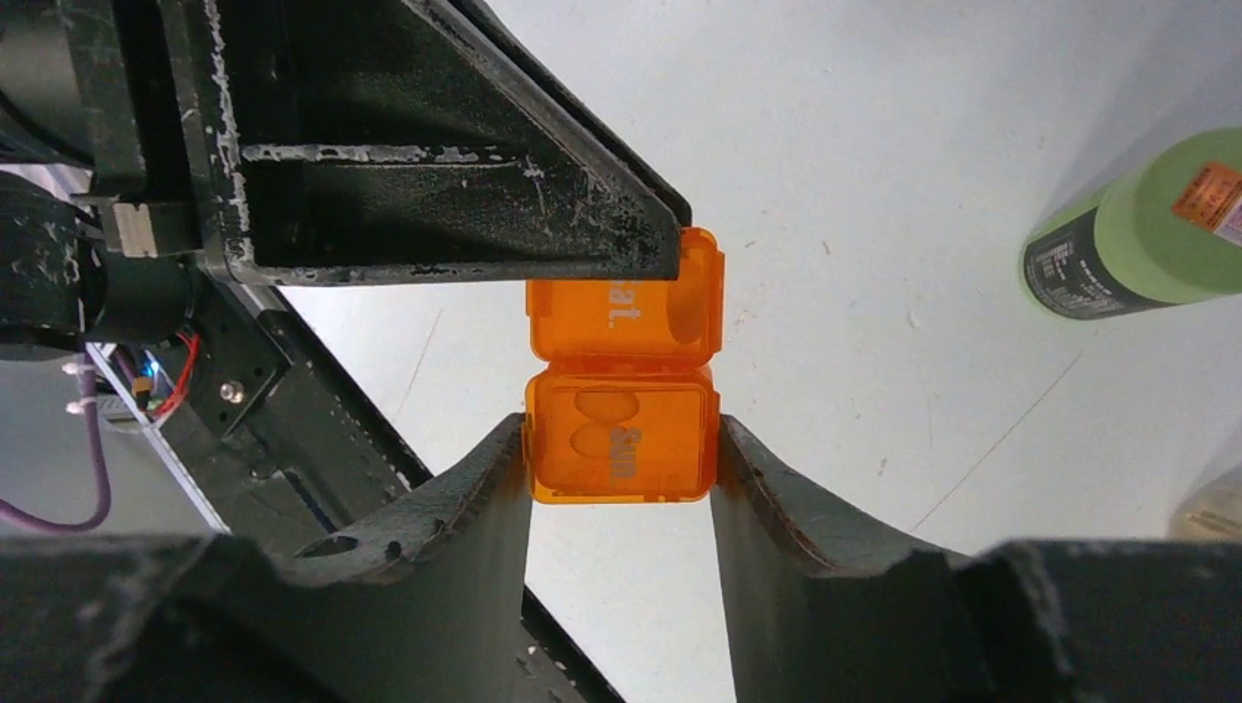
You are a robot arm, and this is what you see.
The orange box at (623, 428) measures 0.03 m across.
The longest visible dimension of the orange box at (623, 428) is 0.04 m.
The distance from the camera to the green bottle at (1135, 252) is 0.19 m.
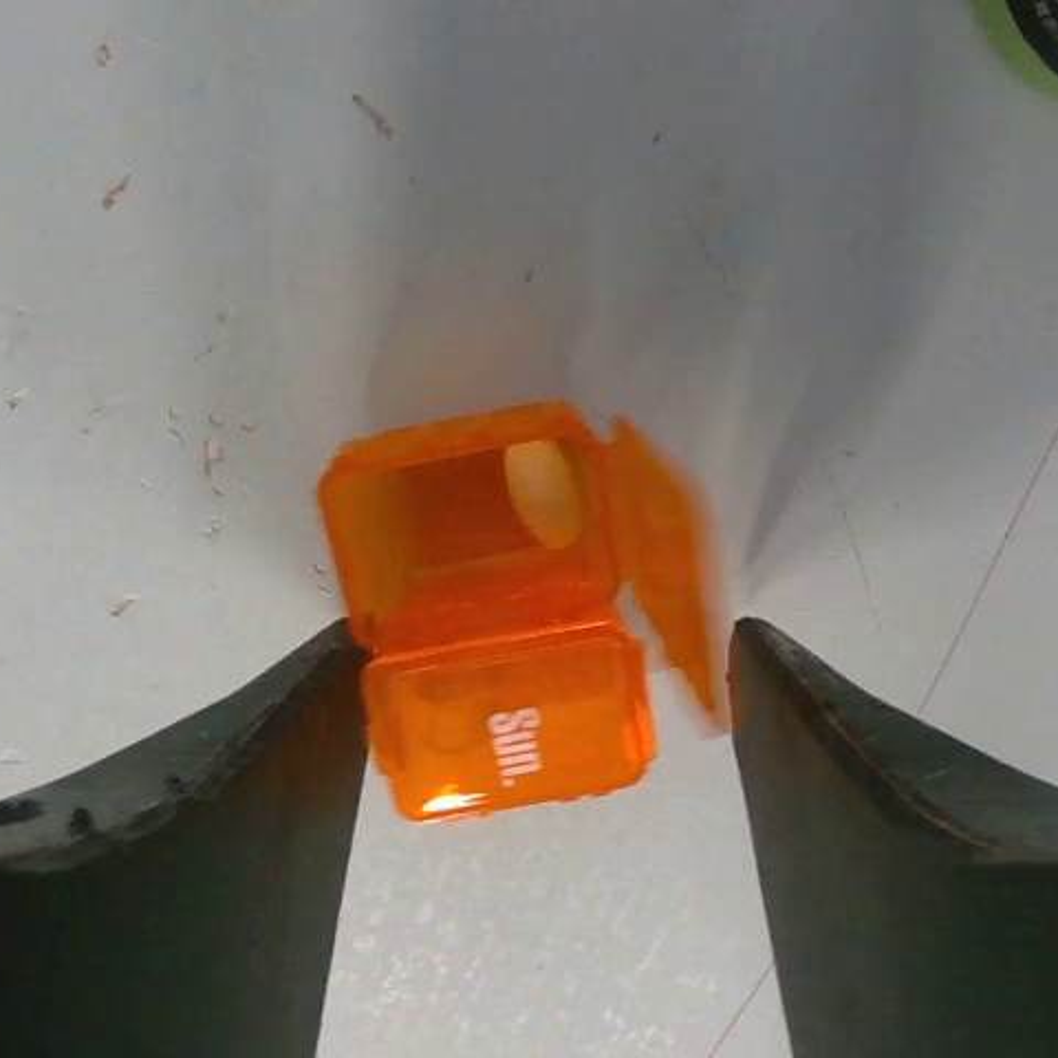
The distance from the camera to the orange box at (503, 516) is 0.14 m.
